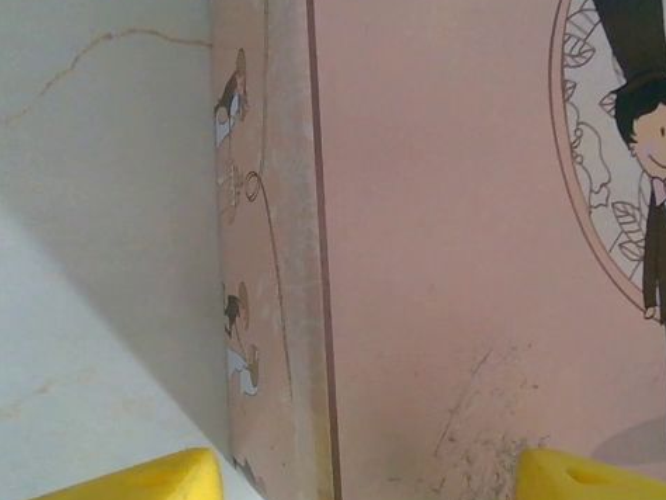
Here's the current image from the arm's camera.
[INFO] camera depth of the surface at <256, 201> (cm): 13.7
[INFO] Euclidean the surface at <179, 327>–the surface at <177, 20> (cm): 9.7
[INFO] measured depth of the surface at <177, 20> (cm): 18.0
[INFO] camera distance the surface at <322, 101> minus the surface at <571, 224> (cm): -2.0
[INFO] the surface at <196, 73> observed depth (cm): 18.1
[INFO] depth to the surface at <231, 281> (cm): 16.6
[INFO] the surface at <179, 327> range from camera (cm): 17.1
